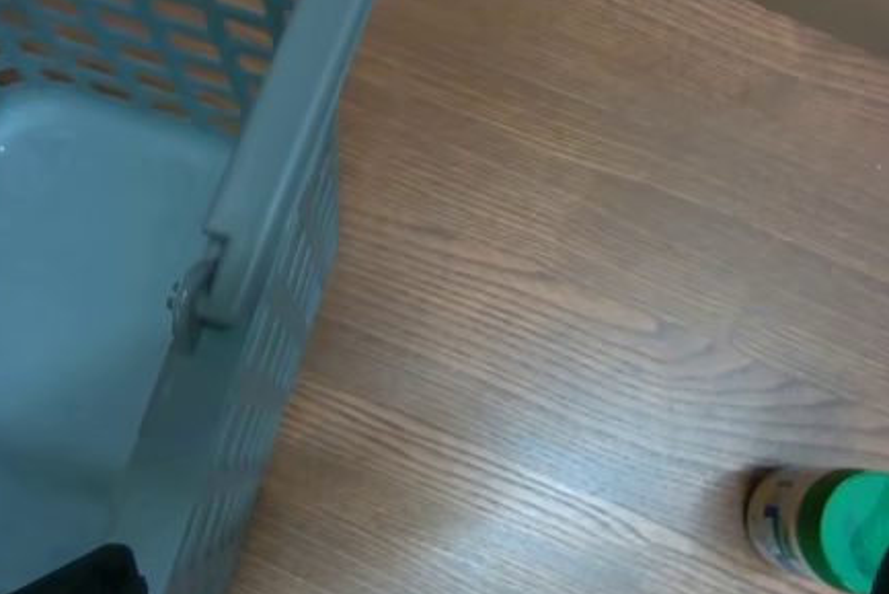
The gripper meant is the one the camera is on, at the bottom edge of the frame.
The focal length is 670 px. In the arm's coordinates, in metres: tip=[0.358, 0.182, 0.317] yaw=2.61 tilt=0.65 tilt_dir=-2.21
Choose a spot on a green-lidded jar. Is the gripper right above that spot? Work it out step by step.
Green-lidded jar: pixel (828, 518)
Going straight down, the gripper lands at: (425, 499)
Gap right in the picture: about 0.173 m
Gap up in the picture: about -0.002 m
Picture right, in the arm's axes = (cos(yaw), sin(yaw)) = (cos(2.61), sin(2.61)) = (-0.862, 0.507)
Picture up, in the arm's axes = (-sin(yaw), cos(yaw)) = (-0.507, -0.862)
Move = gap right * picture right + gap up * picture up = 0.173 * (-0.862, 0.507) + (-0.002) * (-0.507, -0.862) = (-0.148, 0.089) m
Target = tip + move = (0.358, 0.182) + (-0.148, 0.089) = (0.210, 0.271) m
Distance to move = sqrt((-0.148)^2 + 0.089^2) = 0.173 m
Lined up (within 0.02 m)? 0.173 >= 0.02, so no
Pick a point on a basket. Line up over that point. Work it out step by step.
Basket: pixel (74, 124)
Going straight down, the gripper lands at: (425, 499)
Gap right in the picture: about -0.230 m
Gap up in the picture: about 0.231 m
Picture right, in the arm's axes = (cos(yaw), sin(yaw)) = (cos(2.61), sin(2.61)) = (-0.862, 0.507)
Picture up, in the arm's axes = (-sin(yaw), cos(yaw)) = (-0.507, -0.862)
Move = gap right * picture right + gap up * picture up = -0.230 * (-0.862, 0.507) + 0.231 * (-0.507, -0.862) = (0.081, -0.316) m
Target = tip + move = (0.358, 0.182) + (0.081, -0.316) = (0.439, -0.134) m
Distance to move = sqrt(0.081^2 + (-0.316)^2) = 0.326 m
Already lined up (within 0.02 m)? 0.326 >= 0.02, so no
